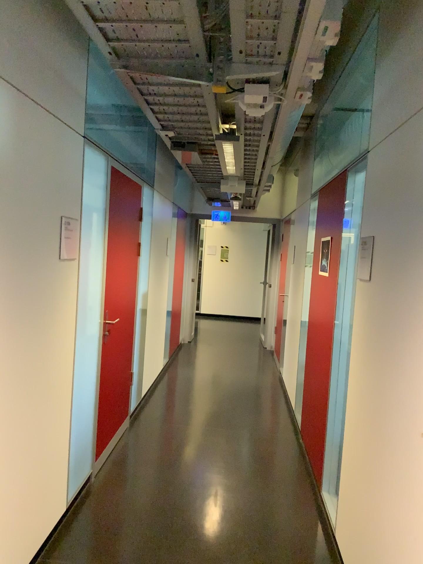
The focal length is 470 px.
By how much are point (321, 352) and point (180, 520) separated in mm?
1461

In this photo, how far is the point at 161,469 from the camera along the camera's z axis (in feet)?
10.9

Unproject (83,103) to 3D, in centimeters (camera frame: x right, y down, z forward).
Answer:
(-68, -92, 250)

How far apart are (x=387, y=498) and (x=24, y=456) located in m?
1.50

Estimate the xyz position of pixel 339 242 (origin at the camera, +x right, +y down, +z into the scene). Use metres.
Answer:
(0.88, -0.23, 3.21)

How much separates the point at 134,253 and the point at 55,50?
5.64ft

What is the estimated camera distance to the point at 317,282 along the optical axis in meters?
3.68

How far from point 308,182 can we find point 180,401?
2.57m

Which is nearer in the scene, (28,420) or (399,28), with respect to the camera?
(399,28)

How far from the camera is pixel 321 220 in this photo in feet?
12.7

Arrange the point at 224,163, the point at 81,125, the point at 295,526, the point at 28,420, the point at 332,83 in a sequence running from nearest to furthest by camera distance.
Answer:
the point at 28,420
the point at 81,125
the point at 295,526
the point at 224,163
the point at 332,83

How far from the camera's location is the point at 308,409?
346 centimetres

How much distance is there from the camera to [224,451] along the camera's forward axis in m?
3.68

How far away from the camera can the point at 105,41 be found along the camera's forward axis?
1709 millimetres

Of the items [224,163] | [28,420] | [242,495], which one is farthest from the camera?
[224,163]

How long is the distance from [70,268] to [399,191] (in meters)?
1.60

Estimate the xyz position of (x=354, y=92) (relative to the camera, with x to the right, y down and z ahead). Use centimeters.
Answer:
(133, -169, 432)

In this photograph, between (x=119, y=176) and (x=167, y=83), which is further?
(x=119, y=176)

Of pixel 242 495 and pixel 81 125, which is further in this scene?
pixel 242 495

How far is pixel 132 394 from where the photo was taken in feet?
14.6

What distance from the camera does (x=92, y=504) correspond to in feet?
9.29

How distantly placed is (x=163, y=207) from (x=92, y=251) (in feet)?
7.31

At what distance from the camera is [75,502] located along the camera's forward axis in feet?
9.13
